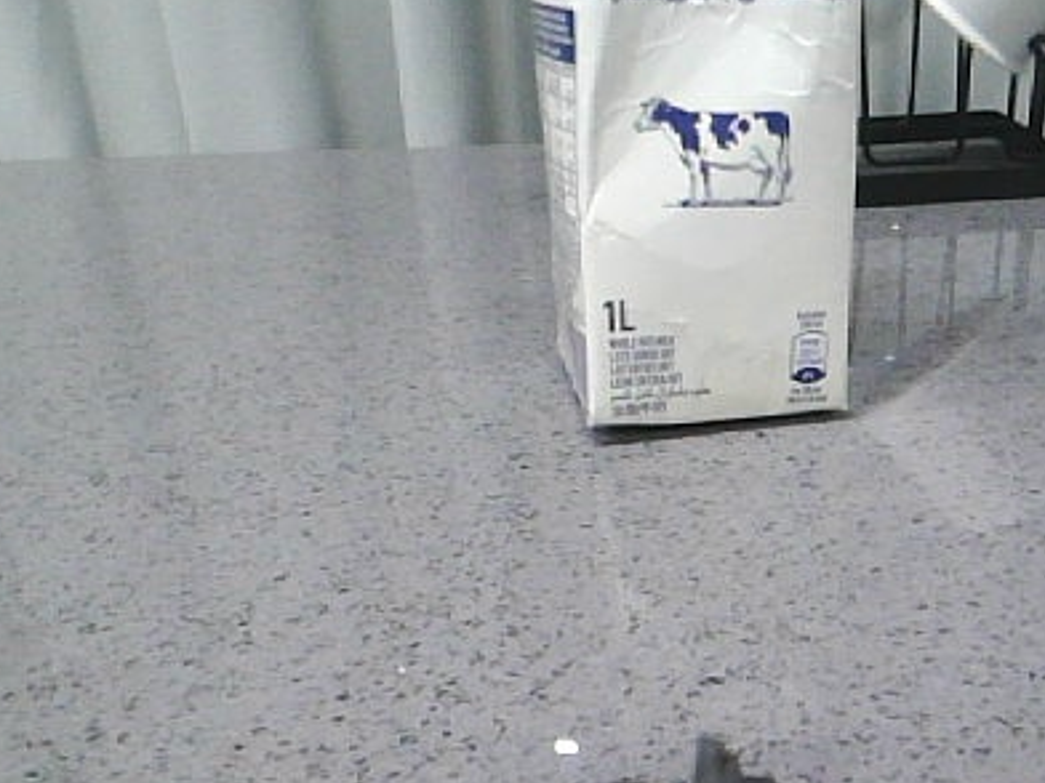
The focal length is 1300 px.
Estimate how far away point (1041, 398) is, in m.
0.38
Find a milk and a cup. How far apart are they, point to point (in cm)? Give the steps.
Milk: pixel (697, 105), depth ~ 32.0 cm
Cup: pixel (1011, 38), depth ~ 53.7 cm
Gap in the image plane ~ 16.6 cm
Depth gap = 53.7 - 32.0 = 21.7 cm
Straight-line distance = sqrt(gap in the image plane**2 + depth gap**2) = sqrt(16.6**2 + 21.7**2) = 27.3 cm
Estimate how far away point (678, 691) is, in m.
0.25
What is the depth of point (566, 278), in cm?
36.2
